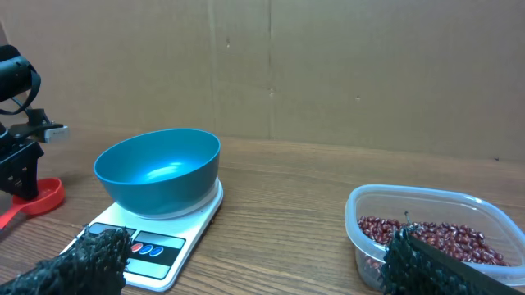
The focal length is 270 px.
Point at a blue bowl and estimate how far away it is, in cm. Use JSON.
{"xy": [156, 170], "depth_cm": 43.4}
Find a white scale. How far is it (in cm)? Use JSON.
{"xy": [166, 238], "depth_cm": 33.0}
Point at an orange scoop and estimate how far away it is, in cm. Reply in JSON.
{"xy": [47, 200], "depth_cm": 41.2}
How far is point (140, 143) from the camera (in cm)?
42.4
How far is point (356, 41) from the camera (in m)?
0.520
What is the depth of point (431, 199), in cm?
31.2
